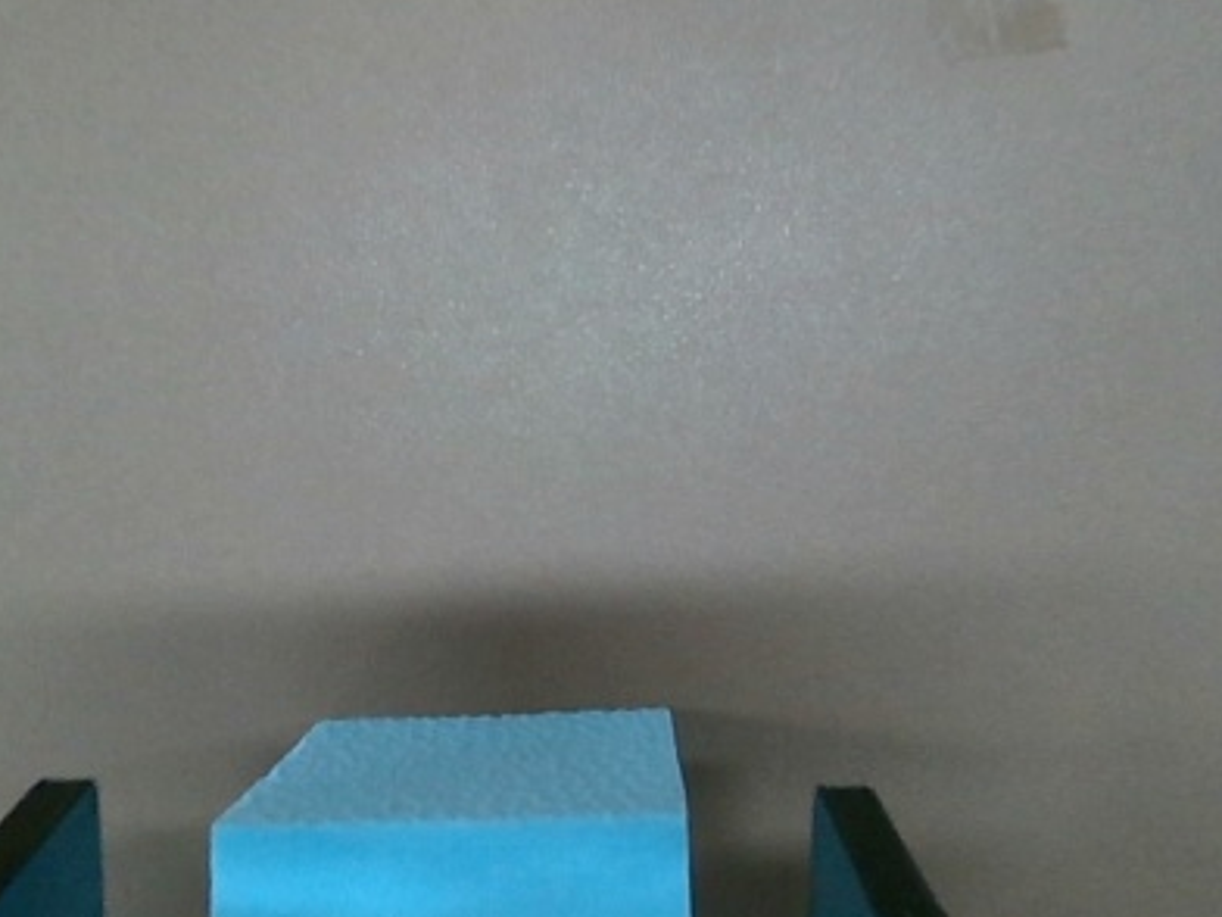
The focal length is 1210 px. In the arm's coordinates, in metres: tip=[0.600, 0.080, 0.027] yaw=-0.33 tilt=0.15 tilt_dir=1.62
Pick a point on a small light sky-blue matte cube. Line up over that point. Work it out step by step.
Small light sky-blue matte cube: pixel (453, 902)
Spot straight below the gripper: (460, 810)
Gap right in the picture ≈ 0.003 m
Gap up in the picture ≈ -0.001 m
Picture right, in the arm's axes = (cos(yaw), sin(yaw)) = (cos(-0.33), sin(-0.33)) = (0.946, -0.324)
Picture up, in the arm's axes = (-sin(yaw), cos(yaw)) = (0.324, 0.946)
Move = gap right × picture right + gap up × picture up = 0.003 × (0.946, -0.324) + (-0.001) × (0.324, 0.946) = (0.003, -0.002) m
Goal = tip + move = (0.600, 0.080) + (0.003, -0.002) = (0.603, 0.078) m
Distance to move = √(0.003² + (-0.002)²) = 0.004 m
Lined up before the move (within 0.02 m)? 0.004 < 0.02, so yes
